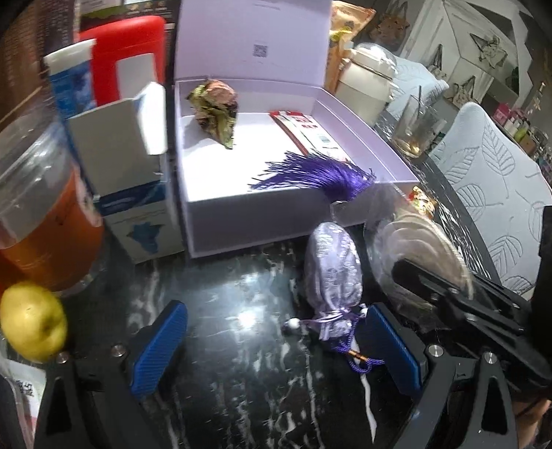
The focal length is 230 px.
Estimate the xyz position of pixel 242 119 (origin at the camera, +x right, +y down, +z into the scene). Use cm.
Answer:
(-4.6, -14.7, 29.0)

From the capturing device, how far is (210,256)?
0.163 m

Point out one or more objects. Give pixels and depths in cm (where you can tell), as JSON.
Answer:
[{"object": "purple tassel", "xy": [312, 175], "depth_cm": 15.0}, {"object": "open lilac box", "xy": [297, 206], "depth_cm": 15.7}, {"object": "white carton", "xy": [128, 165], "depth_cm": 8.4}, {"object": "red container", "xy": [124, 55]}, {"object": "foil wrapper", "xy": [216, 107], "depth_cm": 22.2}, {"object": "lilac pouch", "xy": [332, 272], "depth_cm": 12.7}]

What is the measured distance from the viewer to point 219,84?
0.680 ft

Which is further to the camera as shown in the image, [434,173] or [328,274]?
[434,173]

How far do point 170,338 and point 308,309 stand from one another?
4.02 inches

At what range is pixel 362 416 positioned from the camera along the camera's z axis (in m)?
0.109

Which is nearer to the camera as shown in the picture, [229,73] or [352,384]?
[352,384]

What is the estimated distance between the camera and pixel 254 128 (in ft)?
0.920

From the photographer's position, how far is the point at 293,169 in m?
0.154

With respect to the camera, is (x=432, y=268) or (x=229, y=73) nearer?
(x=432, y=268)

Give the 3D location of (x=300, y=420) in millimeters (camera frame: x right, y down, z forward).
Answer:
(16, 124, 104)

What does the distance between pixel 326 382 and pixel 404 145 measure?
1.368ft

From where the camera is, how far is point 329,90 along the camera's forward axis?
1.082 ft

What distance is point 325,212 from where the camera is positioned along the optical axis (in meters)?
0.176

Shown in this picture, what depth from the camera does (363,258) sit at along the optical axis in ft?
0.643

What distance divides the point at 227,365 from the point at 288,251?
0.328 feet

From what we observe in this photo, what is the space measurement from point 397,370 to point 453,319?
0.172ft
